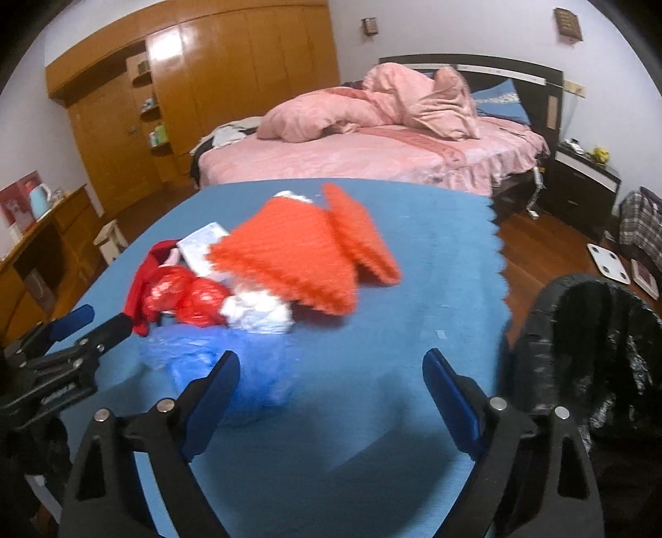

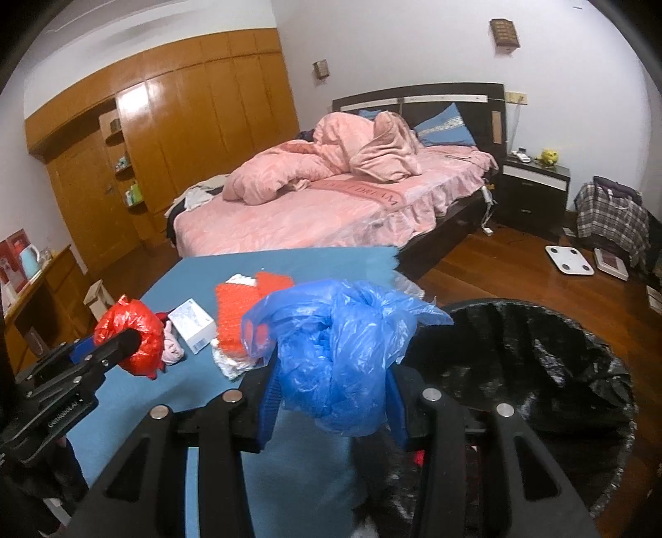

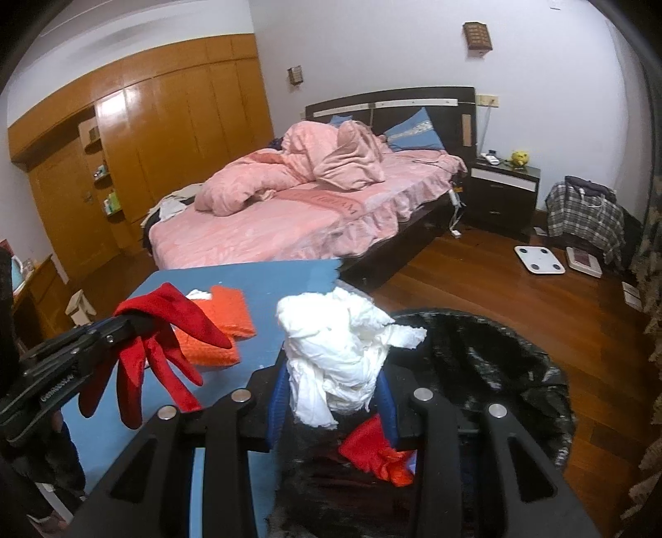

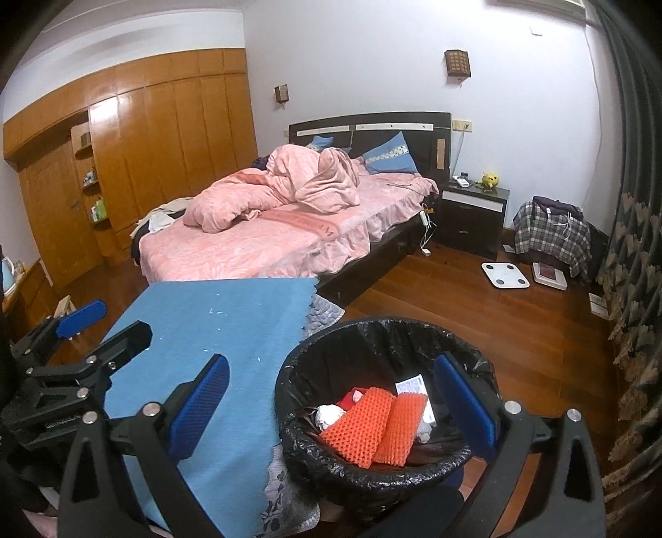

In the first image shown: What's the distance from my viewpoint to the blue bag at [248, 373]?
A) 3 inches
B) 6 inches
B)
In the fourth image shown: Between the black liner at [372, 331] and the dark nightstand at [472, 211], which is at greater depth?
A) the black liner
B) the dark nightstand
B)
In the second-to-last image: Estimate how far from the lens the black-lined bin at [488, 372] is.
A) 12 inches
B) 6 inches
A)
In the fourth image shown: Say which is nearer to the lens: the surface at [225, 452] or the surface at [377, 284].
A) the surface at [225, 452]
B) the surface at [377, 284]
A)
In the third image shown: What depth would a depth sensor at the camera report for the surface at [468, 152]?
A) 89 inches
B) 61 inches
B)
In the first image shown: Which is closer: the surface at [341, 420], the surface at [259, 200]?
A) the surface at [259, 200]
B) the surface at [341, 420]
B)
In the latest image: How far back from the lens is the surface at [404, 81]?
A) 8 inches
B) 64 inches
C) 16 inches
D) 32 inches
B)
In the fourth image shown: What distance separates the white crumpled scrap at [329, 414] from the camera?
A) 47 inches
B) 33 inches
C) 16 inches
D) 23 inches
C)
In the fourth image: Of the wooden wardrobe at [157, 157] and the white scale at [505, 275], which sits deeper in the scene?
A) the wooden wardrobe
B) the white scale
A)
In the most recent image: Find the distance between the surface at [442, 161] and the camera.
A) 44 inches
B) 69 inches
B)
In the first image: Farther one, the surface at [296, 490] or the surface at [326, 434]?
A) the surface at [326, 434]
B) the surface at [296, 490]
A)
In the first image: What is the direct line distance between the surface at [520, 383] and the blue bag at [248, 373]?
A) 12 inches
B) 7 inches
B)
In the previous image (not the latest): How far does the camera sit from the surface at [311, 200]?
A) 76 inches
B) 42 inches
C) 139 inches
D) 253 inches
B)
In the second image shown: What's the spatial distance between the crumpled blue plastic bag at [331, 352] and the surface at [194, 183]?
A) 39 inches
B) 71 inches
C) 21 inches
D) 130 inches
D)
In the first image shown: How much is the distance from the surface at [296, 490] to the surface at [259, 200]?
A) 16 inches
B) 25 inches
A)
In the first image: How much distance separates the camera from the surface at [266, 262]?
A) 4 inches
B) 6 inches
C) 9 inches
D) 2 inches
B)
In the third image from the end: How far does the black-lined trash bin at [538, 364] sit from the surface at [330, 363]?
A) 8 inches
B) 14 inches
B)
